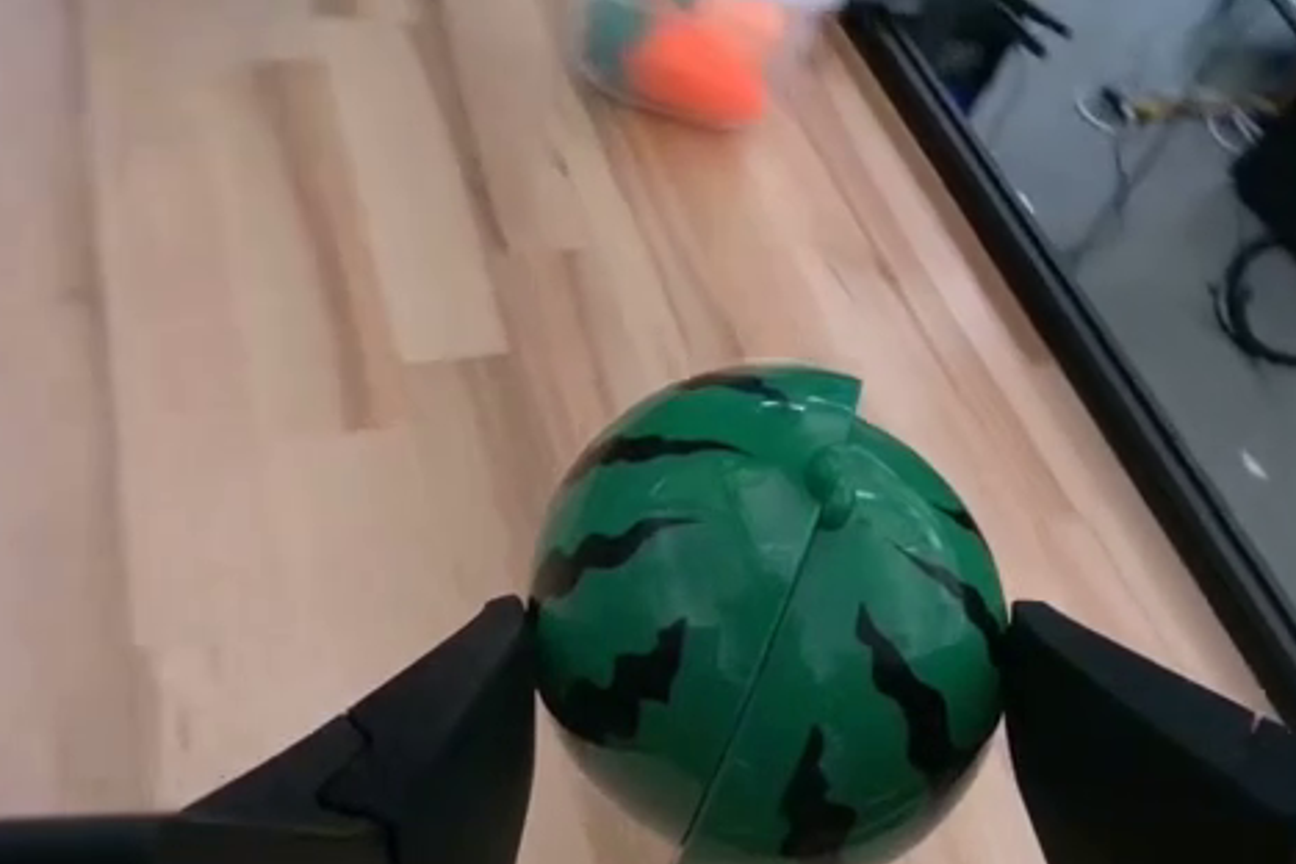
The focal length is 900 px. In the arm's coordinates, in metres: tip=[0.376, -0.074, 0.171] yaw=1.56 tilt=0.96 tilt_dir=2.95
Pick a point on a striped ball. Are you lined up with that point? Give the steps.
Striped ball: pixel (768, 624)
Spot straight below the gripper: (792, 640)
Error right in the image ≈ -0.008 m
Error up in the image ≈ -0.007 m
Image right, in the arm's axes = (cos(yaw), sin(yaw)) = (cos(1.56), sin(1.56)) = (0.011, 1.000)
Image up, in the arm's axes = (-sin(yaw), cos(yaw)) = (-1.000, 0.011)
Move = error right × image right + error up × image up = -0.008 × (0.011, 1.000) + (-0.007) × (-1.000, 0.011) = (0.007, -0.008) m
Goal = tip + move = (0.376, -0.074) + (0.007, -0.008) = (0.383, -0.082) m
Distance to move = √(0.007² + (-0.008)²) = 0.011 m
Lined up (within 0.02 m)? 0.011 < 0.02, so yes
